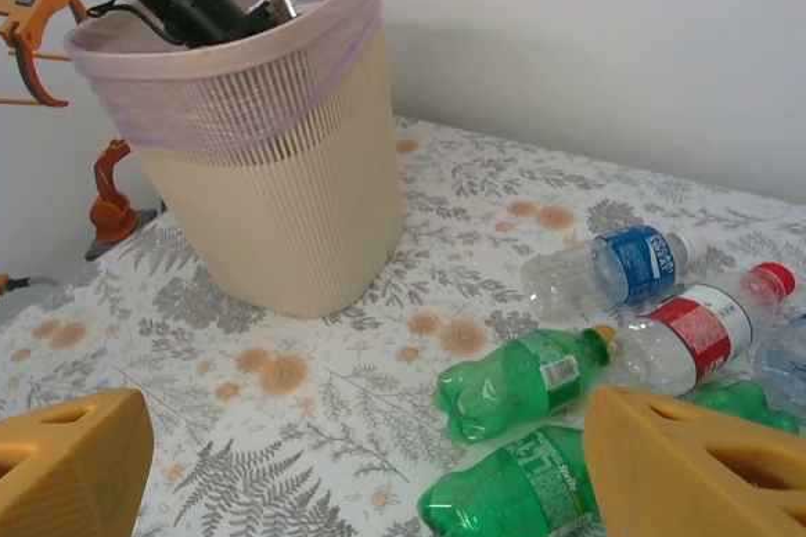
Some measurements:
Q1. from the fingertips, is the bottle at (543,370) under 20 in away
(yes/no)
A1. yes

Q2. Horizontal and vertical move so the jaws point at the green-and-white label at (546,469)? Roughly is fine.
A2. 4 in to the right and 9 in down, roughly.

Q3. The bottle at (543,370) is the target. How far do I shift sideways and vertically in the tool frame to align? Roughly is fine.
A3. To center the bottle at (543,370) on the tool axis, the gripper moves 5 in to the right and 8 in down.

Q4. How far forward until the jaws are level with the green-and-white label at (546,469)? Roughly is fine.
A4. Around 7 in to go.

